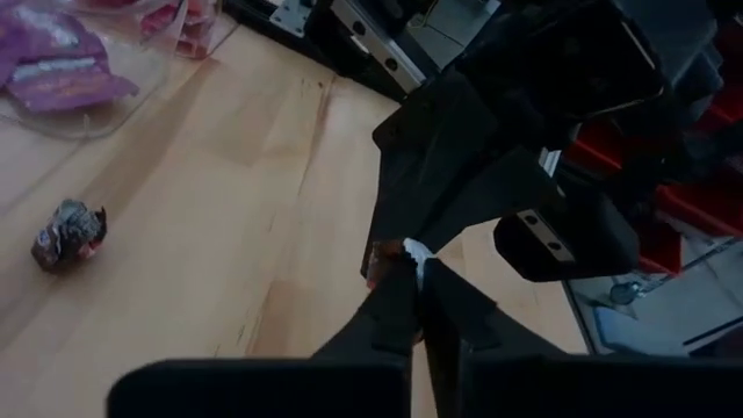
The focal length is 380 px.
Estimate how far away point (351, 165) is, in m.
0.41
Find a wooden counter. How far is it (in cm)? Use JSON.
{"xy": [232, 221], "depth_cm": 29.1}
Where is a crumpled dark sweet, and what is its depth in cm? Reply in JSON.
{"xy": [70, 232], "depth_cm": 20.6}
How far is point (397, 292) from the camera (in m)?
0.08
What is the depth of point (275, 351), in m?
0.24
